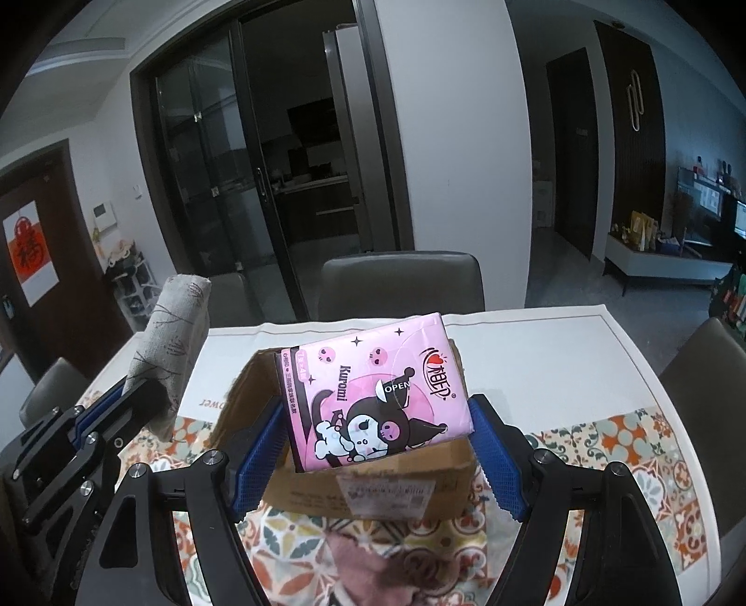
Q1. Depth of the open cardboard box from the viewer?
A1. Around 193 mm.

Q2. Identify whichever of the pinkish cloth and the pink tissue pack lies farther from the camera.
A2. The pinkish cloth, I'd say.

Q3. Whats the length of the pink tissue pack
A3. Approximately 68 mm.

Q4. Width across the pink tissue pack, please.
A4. Something like 48 mm.

